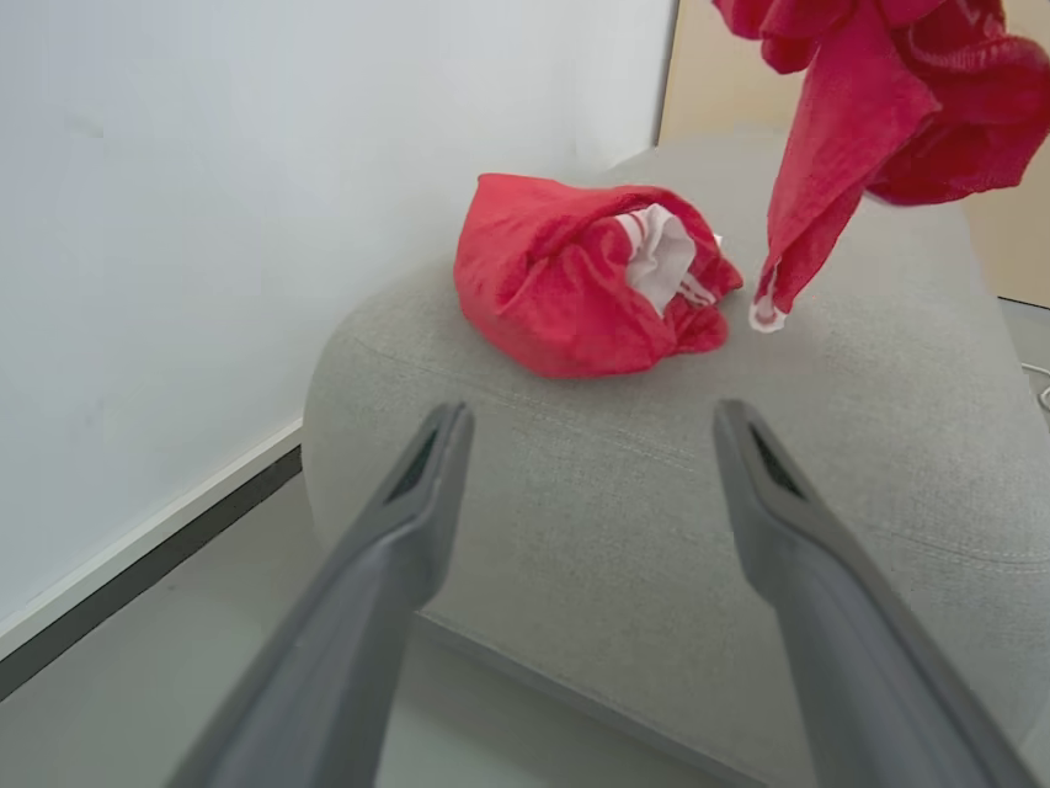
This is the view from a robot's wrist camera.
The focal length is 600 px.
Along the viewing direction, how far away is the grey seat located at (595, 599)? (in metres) Roughly 0.398 metres
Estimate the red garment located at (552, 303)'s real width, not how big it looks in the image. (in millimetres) Roughly 120 millimetres
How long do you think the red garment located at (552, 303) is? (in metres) Roughly 0.203 metres
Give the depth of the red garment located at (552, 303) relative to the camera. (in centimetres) Roughly 36.9 centimetres
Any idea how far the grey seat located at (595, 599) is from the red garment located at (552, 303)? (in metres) Roughly 0.197 metres
